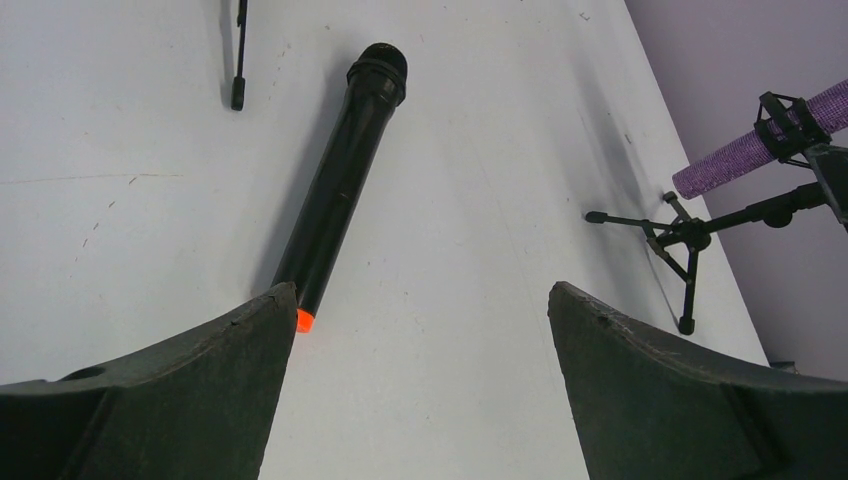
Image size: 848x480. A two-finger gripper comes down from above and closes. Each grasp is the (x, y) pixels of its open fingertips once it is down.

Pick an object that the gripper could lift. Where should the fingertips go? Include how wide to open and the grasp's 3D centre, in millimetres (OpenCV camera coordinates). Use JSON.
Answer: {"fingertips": [[302, 157], [369, 195]], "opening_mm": 58, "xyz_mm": [-69, -48, 330]}

